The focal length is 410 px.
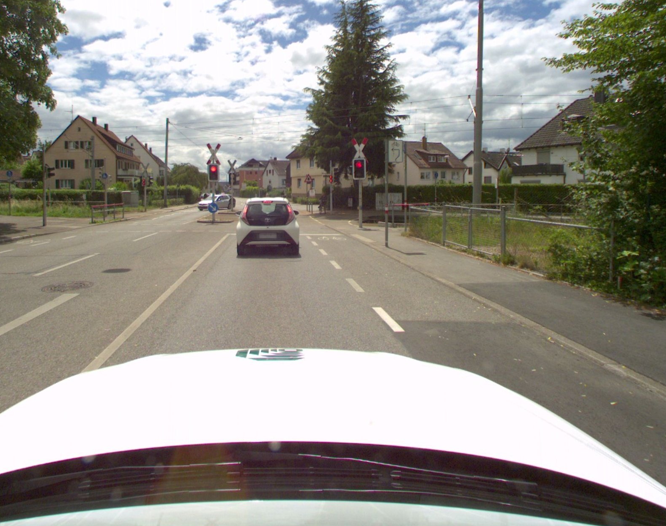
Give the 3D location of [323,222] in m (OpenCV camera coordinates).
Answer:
(-0.77, -2.49, 25.09)

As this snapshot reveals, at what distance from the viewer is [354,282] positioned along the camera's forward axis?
7.44 meters

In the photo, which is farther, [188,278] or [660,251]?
[188,278]

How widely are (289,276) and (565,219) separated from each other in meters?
4.62

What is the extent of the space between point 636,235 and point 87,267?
31.3 ft

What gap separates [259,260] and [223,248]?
270cm

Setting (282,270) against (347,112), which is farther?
(347,112)

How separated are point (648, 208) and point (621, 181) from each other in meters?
0.47

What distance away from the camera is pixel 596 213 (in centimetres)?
672

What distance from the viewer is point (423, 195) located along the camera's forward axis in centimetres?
3243

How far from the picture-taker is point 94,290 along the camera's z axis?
6224 mm

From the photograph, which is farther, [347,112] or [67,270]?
[347,112]

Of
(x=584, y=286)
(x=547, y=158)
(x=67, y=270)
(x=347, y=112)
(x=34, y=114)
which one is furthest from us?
(x=547, y=158)

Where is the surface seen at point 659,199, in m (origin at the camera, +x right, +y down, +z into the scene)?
(4.32, -0.92, 6.36)

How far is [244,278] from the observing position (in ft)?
24.4

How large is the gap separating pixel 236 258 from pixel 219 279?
8.36 ft

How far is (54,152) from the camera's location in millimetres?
51426

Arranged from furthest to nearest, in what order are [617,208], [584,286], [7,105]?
[7,105], [584,286], [617,208]

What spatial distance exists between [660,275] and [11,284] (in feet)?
31.6

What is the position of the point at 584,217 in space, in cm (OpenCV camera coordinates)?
(360, -73, 676)

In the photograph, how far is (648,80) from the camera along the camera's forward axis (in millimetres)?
5410

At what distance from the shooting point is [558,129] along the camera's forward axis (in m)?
6.80

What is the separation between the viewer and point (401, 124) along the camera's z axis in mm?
30199
